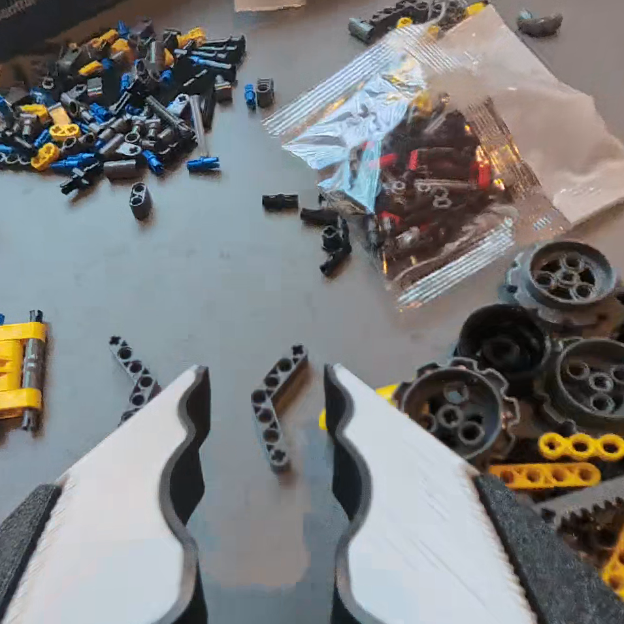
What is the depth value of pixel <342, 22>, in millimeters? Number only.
343

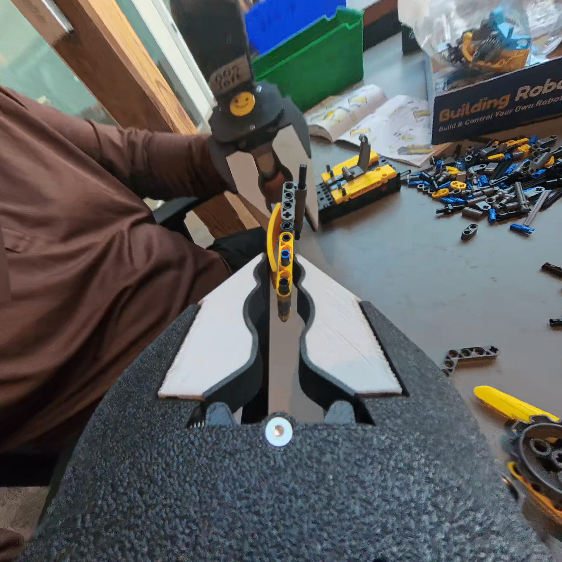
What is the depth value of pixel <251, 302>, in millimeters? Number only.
98

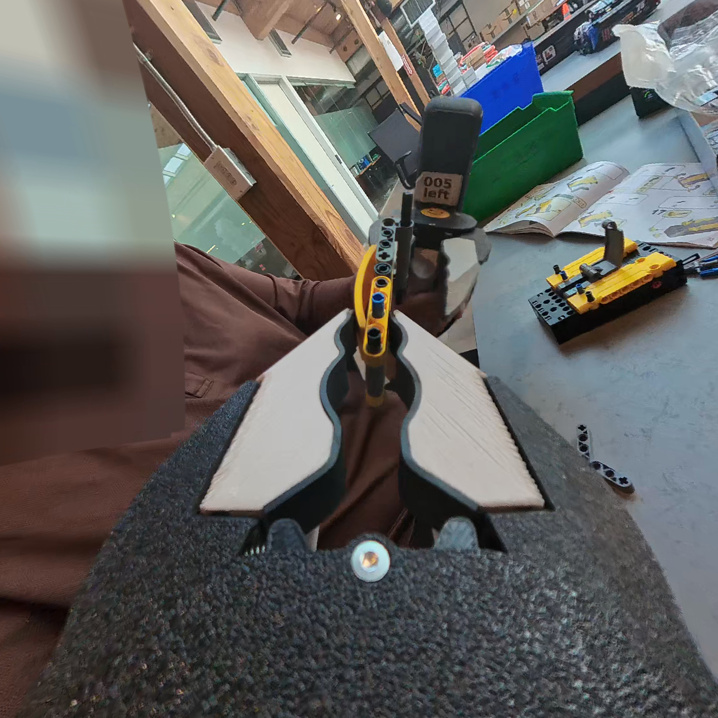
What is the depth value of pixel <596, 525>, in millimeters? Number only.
60

